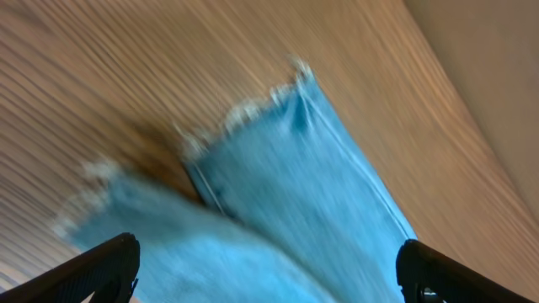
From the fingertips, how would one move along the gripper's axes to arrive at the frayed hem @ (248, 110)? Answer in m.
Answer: left: 0.018, up: 0.005 and forward: 0.143
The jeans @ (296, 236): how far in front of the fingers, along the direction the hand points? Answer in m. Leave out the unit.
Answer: 0.113
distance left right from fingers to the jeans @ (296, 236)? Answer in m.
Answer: right: 0.024
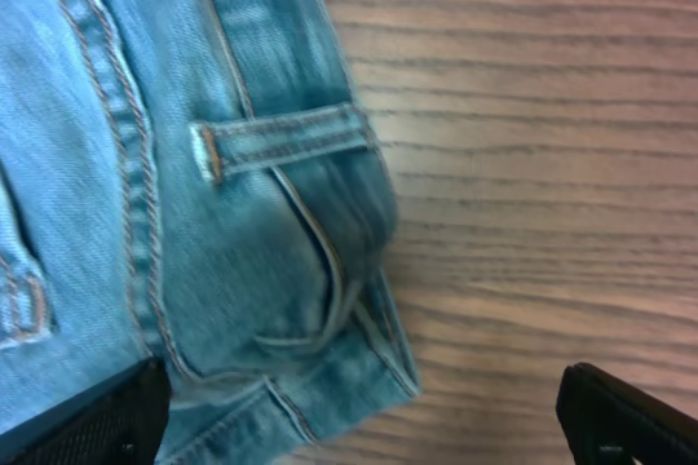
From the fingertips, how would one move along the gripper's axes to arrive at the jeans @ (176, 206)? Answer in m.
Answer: left: 0.062, up: 0.021 and forward: 0.056
